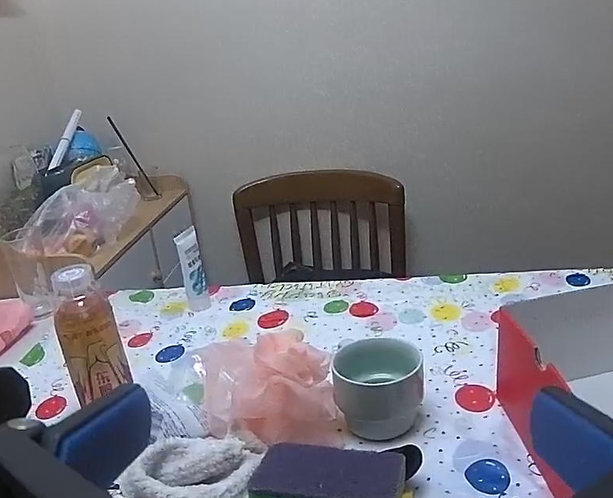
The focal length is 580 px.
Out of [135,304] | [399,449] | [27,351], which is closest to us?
[399,449]

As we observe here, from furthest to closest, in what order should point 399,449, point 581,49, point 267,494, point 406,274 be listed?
point 406,274 → point 581,49 → point 399,449 → point 267,494

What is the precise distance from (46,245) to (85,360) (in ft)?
1.86

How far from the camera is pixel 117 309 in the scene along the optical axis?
35.61 inches

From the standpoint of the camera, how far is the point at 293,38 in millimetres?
1405

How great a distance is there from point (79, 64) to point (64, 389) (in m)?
1.08

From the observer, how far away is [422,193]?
1.50m

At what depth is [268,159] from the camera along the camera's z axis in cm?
151.9

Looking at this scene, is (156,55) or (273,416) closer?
(273,416)

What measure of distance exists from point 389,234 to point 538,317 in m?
0.91

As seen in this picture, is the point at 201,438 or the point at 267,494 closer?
the point at 267,494

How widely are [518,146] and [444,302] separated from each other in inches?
31.64

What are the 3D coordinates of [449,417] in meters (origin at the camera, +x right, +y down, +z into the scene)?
(0.142, 0.168, 0.558)

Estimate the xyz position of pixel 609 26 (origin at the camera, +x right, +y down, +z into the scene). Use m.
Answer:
(0.773, -0.580, 1.292)

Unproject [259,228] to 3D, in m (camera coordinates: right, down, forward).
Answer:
(-0.127, -0.055, 1.572)

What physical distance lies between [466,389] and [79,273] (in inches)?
16.54

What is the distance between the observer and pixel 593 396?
0.54 meters

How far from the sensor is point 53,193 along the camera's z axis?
3.690ft

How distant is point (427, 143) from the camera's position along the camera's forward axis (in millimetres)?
1457

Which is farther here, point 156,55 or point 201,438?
point 156,55

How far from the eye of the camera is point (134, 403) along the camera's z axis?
0.13 metres

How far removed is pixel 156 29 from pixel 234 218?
0.55m

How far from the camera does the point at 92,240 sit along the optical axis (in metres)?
1.11
